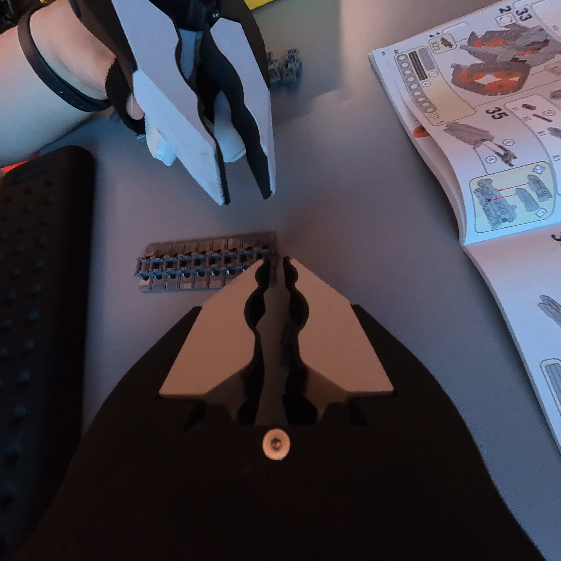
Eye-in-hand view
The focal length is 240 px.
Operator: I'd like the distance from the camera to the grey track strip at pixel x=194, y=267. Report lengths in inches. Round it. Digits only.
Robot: 7
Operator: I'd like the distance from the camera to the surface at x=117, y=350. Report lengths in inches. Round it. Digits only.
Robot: 7
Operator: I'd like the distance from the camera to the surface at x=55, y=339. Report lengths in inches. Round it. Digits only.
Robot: 7
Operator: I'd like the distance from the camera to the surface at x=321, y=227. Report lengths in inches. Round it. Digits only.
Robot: 7
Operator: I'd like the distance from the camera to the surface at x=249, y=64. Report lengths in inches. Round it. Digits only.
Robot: 5
